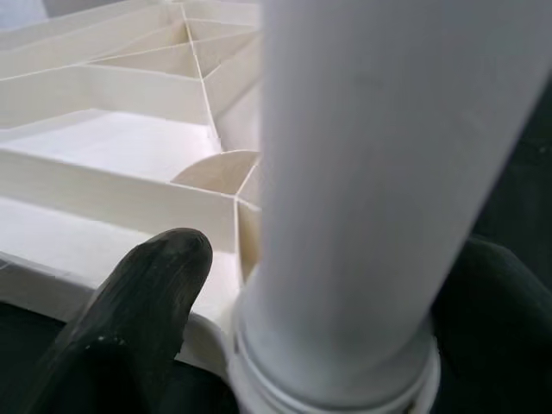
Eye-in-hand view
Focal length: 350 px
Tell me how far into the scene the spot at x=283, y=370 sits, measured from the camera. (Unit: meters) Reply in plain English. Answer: It's roughly 0.07 m from the lens.
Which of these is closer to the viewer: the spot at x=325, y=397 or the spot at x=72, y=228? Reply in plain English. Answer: That would be the spot at x=325, y=397.
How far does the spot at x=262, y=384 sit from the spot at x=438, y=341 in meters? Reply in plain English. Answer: 0.04 m
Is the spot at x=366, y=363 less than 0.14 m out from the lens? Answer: yes
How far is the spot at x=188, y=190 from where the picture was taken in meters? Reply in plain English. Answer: Approximately 0.13 m.
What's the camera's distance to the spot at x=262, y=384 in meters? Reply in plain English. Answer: It's 0.07 m away.
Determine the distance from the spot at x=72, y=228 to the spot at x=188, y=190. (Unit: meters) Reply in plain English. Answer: It's about 0.06 m.
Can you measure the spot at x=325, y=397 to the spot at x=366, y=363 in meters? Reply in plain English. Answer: Estimated: 0.01 m.
